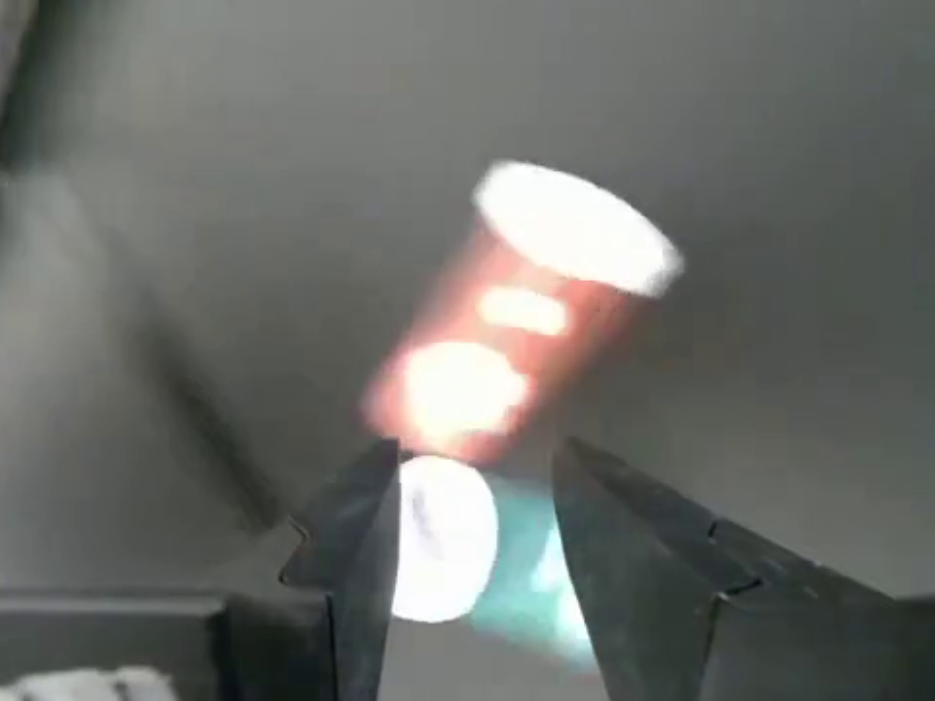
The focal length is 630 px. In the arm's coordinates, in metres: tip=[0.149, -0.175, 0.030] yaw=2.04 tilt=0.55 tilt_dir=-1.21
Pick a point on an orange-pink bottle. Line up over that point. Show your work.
Orange-pink bottle: at (521, 320)
Where the gripper would land: (554, 390)
Error right in the image ≈ -0.008 m
Error up in the image ≈ 0.016 m
Image right, in the arm's axes = (cos(yaw), sin(yaw)) = (cos(2.04), sin(2.04)) = (-0.452, 0.892)
Image up, in the arm's axes = (-sin(yaw), cos(yaw)) = (-0.892, -0.452)
Move = error right × image right + error up × image up = -0.008 × (-0.452, 0.892) + 0.016 × (-0.892, -0.452) = (-0.011, -0.014) m
Target = tip + move = (0.149, -0.175) + (-0.011, -0.014) = (0.138, -0.189) m
Length of the move = √((-0.011)² + (-0.014)²) = 0.018 m
Lined up to begin with (within 0.02 m)? 0.018 < 0.02, so yes
